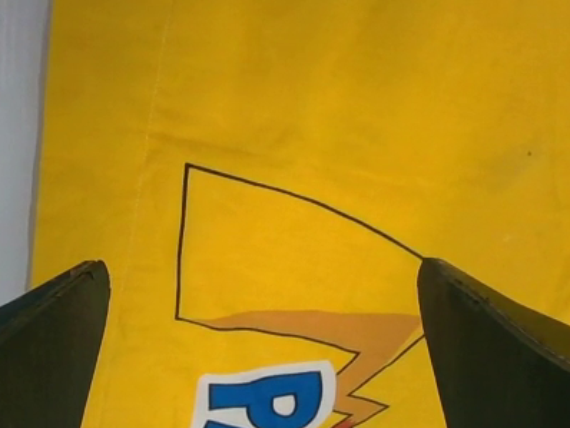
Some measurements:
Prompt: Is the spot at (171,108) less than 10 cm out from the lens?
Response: no

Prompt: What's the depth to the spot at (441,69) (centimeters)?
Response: roughly 23.2 cm

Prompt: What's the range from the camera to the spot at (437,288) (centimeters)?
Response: roughly 13.4 cm

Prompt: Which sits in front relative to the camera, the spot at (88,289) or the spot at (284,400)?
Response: the spot at (88,289)

